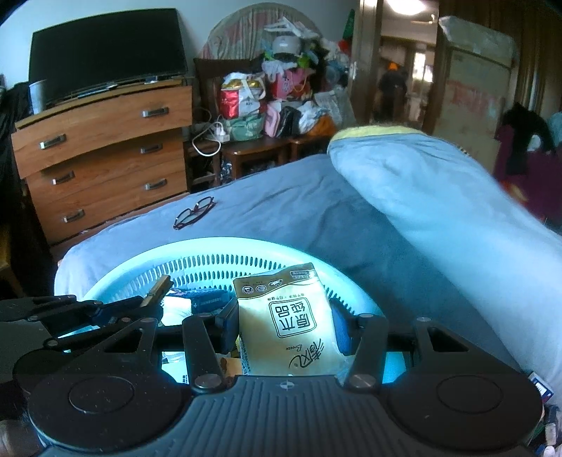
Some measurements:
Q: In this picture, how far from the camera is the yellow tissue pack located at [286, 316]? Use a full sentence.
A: Looking through the camera, the yellow tissue pack located at [286, 316] is about 125 mm away.
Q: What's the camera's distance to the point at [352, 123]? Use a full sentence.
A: Looking through the camera, the point at [352, 123] is about 1882 mm away.
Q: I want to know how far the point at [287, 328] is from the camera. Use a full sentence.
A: The distance between the camera and the point at [287, 328] comes out to 123 mm.
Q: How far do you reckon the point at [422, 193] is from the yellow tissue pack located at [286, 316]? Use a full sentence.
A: A straight line from the point at [422, 193] to the yellow tissue pack located at [286, 316] would be 648 mm long.
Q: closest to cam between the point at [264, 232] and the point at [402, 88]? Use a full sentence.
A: Of the point at [264, 232] and the point at [402, 88], nearest the camera position is the point at [264, 232].
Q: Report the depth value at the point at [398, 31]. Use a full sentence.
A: The distance from the camera to the point at [398, 31] is 1731 mm.
